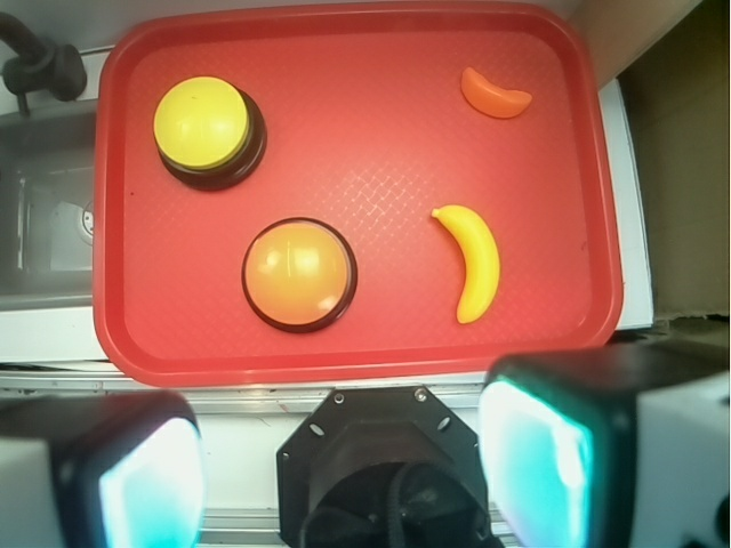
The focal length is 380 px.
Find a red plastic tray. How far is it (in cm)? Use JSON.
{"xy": [355, 34], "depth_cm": 32.4}
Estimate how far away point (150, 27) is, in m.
0.308
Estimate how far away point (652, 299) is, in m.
0.327
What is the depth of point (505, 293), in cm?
31.2
